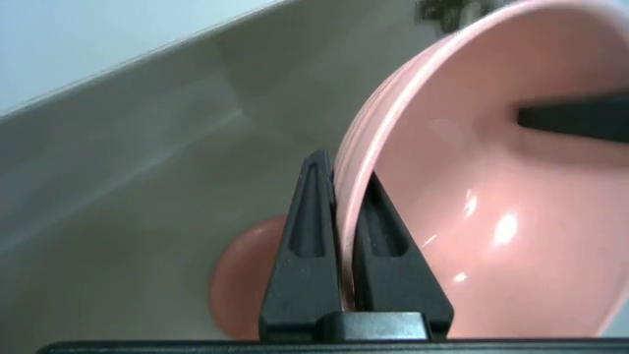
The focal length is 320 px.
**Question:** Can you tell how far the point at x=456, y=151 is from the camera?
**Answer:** About 7.2 inches

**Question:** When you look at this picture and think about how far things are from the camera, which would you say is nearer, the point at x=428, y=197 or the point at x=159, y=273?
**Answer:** The point at x=428, y=197

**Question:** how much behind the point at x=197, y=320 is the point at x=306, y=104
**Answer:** About 5.9 inches

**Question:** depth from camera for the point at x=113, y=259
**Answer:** About 17.8 inches

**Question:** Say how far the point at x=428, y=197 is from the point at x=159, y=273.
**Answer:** About 14.7 inches

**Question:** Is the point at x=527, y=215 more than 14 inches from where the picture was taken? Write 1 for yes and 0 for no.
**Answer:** 0

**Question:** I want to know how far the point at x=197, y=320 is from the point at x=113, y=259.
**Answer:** About 7.4 inches

